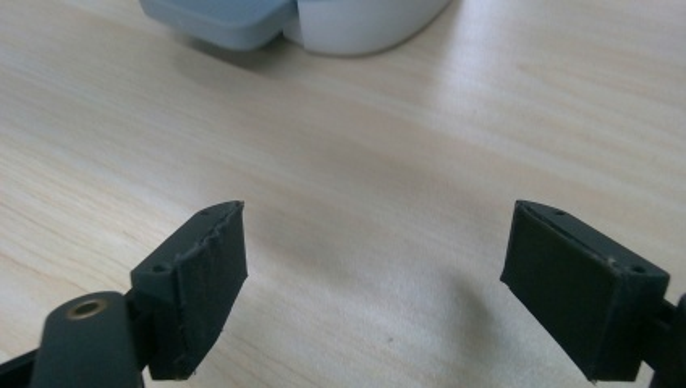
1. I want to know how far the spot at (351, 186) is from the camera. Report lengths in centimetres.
14.2
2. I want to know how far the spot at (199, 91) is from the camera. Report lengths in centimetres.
16.7
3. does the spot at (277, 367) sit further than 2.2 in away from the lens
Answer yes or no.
Yes.
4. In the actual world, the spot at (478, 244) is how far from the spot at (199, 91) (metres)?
0.142
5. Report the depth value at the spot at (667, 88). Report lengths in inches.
7.0
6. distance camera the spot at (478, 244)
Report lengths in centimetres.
13.0
